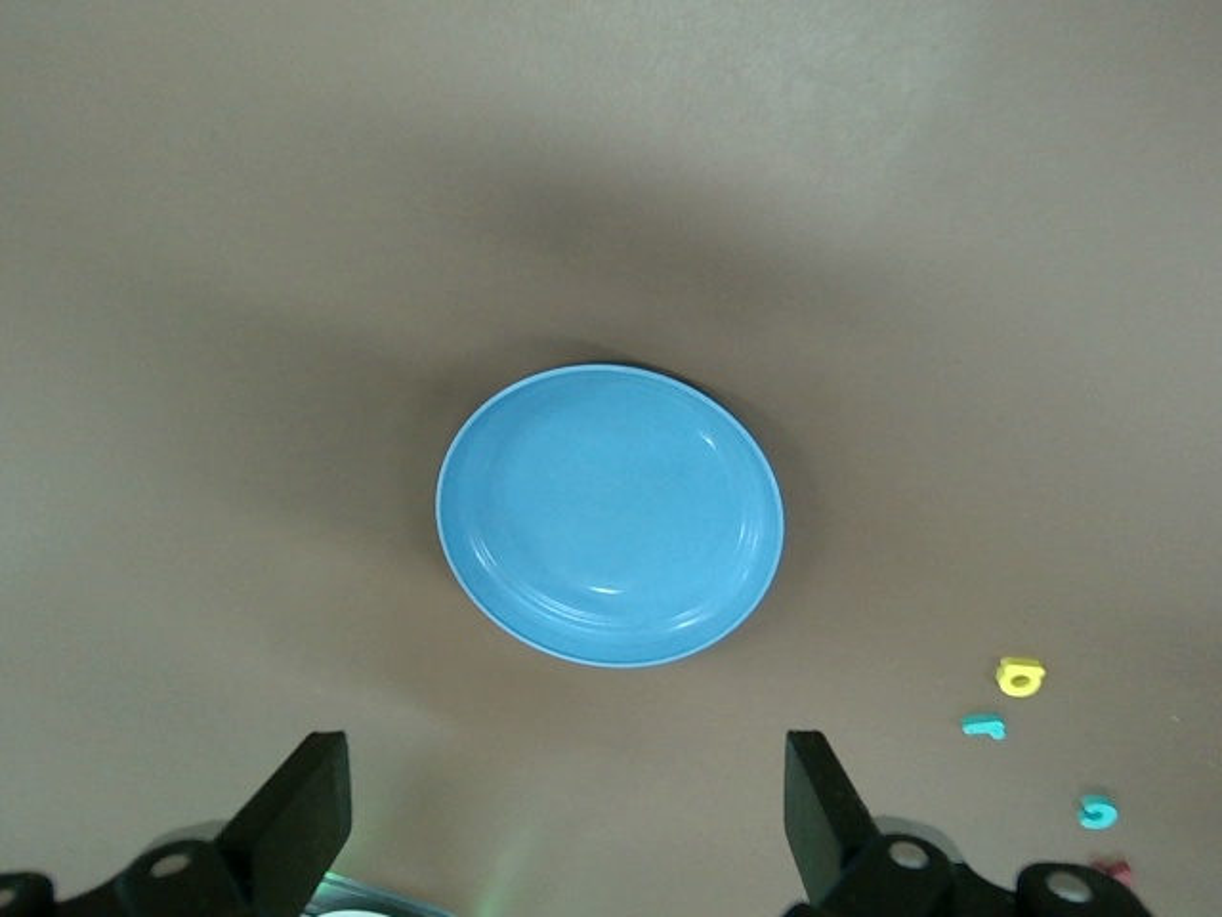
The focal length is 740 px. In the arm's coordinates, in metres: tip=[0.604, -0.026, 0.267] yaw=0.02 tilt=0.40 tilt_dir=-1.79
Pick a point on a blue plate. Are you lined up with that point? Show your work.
Blue plate: pixel (613, 520)
Where the gripper would land: (641, 370)
Error right in the picture ≈ -0.018 m
Error up in the picture ≈ -0.103 m
Picture right, in the arm's axes = (cos(yaw), sin(yaw)) = (cos(0.02), sin(0.02)) = (1.000, 0.020)
Picture up, in the arm's axes = (-sin(yaw), cos(yaw)) = (-0.020, 1.000)
Move = error right · picture right + error up · picture up = -0.018 · (1.000, 0.020) + (-0.103) · (-0.020, 1.000) = (-0.016, -0.103) m
Target = tip + move = (0.604, -0.026) + (-0.016, -0.103) = (0.588, -0.129) m
Distance to move = √((-0.016)² + (-0.103)²) = 0.104 m
Lined up (within 0.02 m)? 0.104 ≥ 0.02, so no
